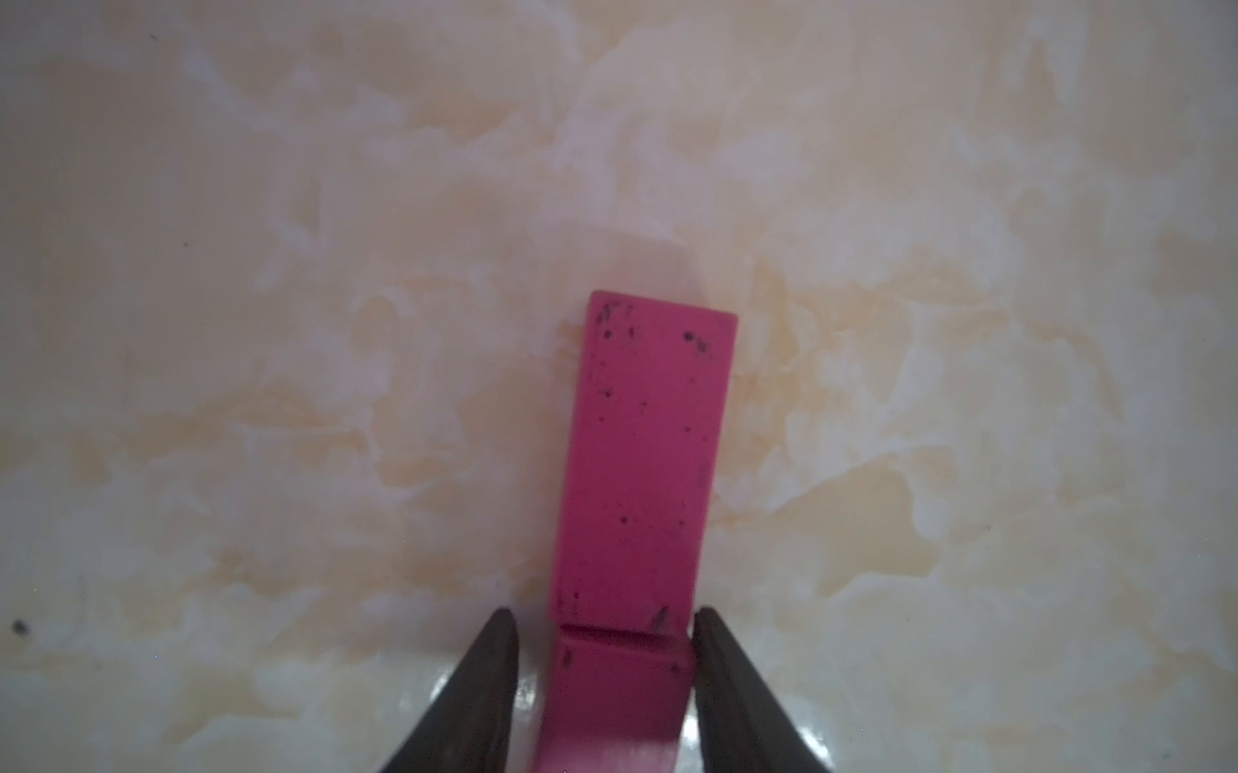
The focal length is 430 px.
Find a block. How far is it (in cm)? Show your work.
Pixel: (650, 570)
Opposite edges: (569, 455), (712, 478)
Apparent span = sqrt((712 - 569)**2 + (478 - 455)**2) = 145 px
True span ~ 2.6 cm
Depth = focal length * true span / apparent span = 430 * 2.6 / 145 = 7.7 cm
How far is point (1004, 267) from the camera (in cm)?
9.9
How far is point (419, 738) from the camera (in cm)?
6.2
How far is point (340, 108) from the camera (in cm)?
8.5
